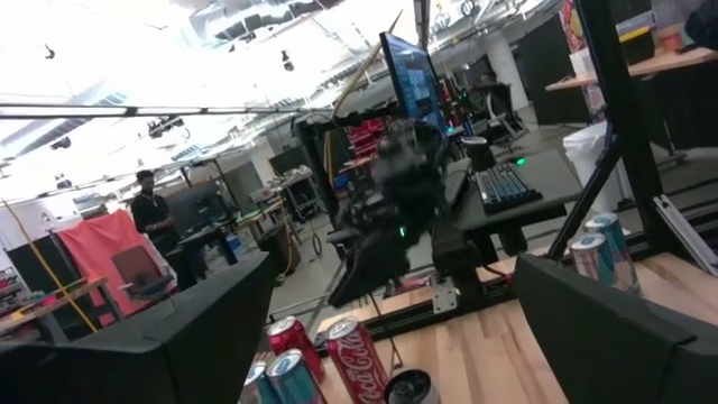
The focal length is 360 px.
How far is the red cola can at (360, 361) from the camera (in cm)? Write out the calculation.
Actual span ≈ 6.1 cm
Endpoints: (338, 371), (376, 354)
Span in pixels = √((376 - 338)² + (371 - 354)²) = 42 px
Depth = focal length · actual span / span in pixels = 360 · 6.1 / 42 = 52.3 cm
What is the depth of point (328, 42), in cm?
461.7
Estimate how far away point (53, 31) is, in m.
3.172
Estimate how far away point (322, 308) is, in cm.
319.7
